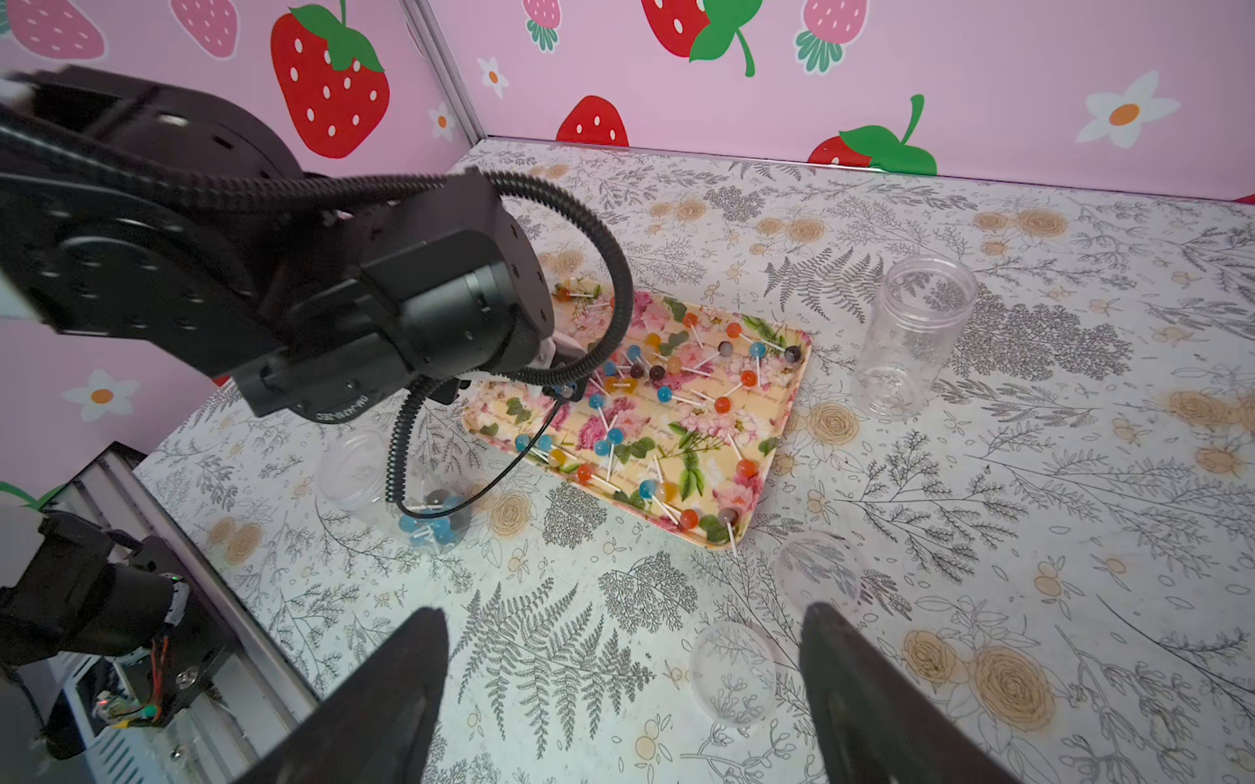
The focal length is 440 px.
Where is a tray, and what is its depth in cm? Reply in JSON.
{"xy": [771, 420], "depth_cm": 38.2}
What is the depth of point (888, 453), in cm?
34.7
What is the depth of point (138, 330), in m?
0.142
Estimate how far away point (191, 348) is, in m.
0.151
